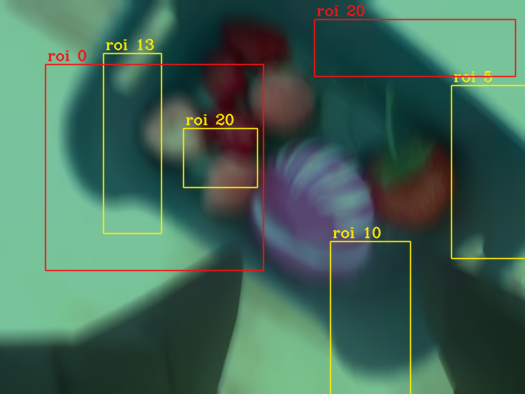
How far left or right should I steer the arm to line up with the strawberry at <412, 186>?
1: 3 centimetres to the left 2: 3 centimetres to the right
2

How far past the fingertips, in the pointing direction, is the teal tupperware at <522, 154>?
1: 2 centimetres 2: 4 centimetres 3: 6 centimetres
1

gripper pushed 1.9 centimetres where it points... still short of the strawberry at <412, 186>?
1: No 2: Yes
2

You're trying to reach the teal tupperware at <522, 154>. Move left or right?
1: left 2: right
2

